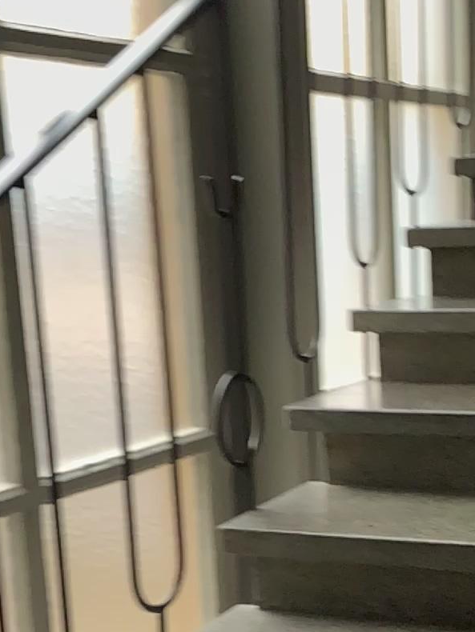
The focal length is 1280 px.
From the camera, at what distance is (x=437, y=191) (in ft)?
11.3

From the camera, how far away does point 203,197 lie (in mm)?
2843

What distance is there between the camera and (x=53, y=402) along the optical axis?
2.37 metres

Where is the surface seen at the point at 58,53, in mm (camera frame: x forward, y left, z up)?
(2580, 340, 502)

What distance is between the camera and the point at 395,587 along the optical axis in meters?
2.08

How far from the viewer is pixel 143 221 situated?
8.57ft

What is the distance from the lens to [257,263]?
119 inches

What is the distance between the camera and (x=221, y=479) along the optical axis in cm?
301

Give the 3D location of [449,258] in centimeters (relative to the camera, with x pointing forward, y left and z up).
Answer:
(313, -52, 14)

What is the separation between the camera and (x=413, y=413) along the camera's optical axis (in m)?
2.40

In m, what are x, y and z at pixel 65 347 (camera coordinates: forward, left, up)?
(2.39, 0.31, -0.06)

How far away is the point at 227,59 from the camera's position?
2960 mm
